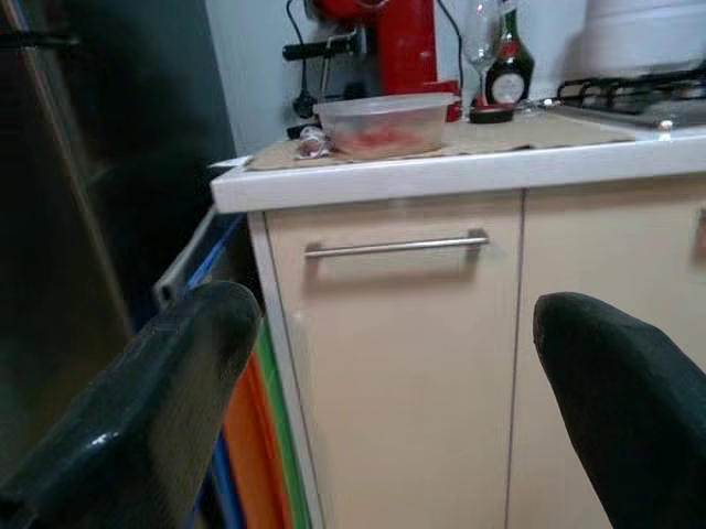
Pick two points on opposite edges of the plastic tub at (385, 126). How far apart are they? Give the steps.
True size ~ 13.5 cm
Edges: (327, 133), (444, 120)
Size in the image = sqrt((444 - 327)**2 + (133 - 120)**2) = 118 px
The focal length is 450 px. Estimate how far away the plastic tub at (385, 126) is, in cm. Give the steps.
Distance = focal length * true size / size in the image = 450 * 13.5 / 118 = 51.5 cm
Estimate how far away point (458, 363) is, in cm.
59.6
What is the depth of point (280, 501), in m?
0.65
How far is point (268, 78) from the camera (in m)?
0.98
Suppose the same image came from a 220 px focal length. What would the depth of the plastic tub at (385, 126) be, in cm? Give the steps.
Distance = focal length * true size / size in the image = 220 * 13.5 / 118 = 25.2 cm
